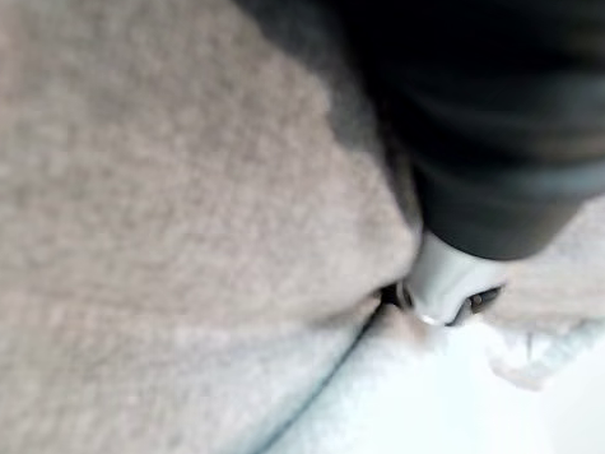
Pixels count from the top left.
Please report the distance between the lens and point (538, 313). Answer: 10.3 centimetres
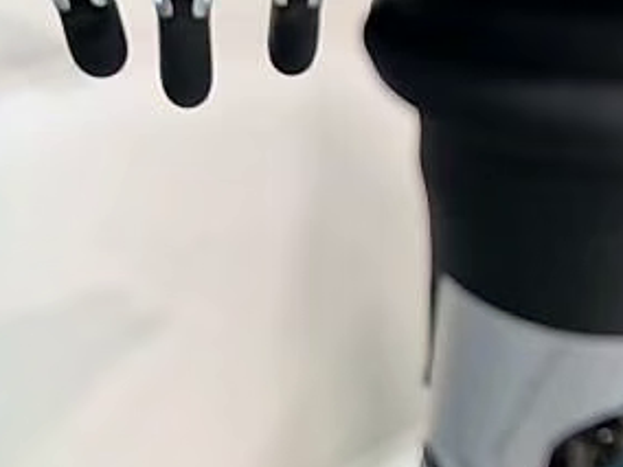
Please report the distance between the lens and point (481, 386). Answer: 7.6 centimetres
